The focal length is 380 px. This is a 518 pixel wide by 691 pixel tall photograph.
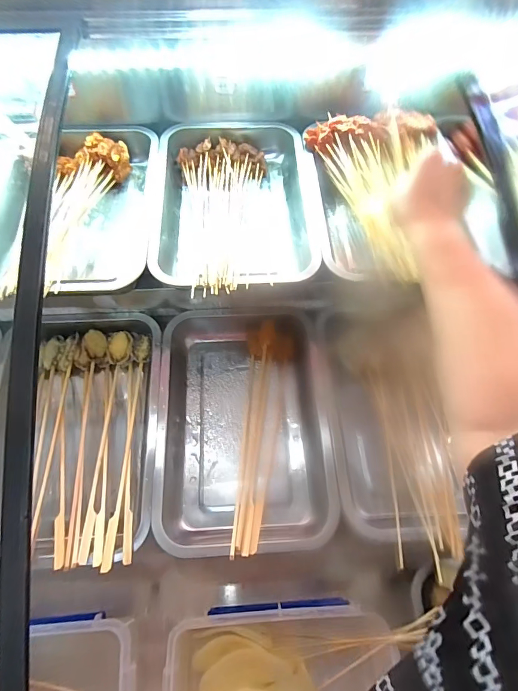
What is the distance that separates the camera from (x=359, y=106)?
603 mm

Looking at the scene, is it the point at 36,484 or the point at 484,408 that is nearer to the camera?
the point at 484,408

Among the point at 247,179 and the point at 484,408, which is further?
the point at 247,179

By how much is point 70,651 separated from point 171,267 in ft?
1.594

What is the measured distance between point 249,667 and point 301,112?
30.76 inches

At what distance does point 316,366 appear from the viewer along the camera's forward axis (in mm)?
547

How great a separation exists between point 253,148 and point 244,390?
1.210 ft

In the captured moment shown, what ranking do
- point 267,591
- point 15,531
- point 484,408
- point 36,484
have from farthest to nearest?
point 267,591
point 36,484
point 15,531
point 484,408

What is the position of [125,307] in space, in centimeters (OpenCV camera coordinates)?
(-19.0, -5.4, 53.9)

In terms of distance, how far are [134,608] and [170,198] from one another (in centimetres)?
55.8

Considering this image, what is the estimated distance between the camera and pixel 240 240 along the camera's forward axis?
525 mm

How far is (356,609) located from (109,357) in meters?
0.445

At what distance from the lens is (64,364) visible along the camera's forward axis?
51.7 cm

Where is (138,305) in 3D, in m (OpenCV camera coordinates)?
(-0.175, -0.058, 0.547)

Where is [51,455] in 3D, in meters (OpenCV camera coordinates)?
(-0.253, 0.134, 0.461)

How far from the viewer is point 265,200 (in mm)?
563

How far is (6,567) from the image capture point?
0.957 feet

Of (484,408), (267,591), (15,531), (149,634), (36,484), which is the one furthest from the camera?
(267,591)

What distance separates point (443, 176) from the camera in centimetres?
38.2

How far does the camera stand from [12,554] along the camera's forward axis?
0.294 m

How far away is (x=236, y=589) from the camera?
1.867 ft

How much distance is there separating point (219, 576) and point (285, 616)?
0.162 meters

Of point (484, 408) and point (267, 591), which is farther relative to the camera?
point (267, 591)
